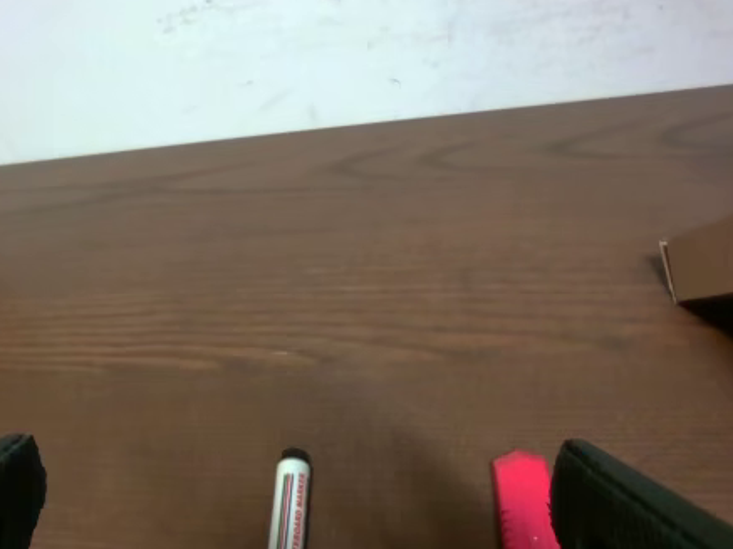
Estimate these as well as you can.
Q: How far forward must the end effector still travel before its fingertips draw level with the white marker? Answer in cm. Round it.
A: 9
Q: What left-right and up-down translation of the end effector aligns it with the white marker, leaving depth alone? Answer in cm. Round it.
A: 0 to the right and 13 down
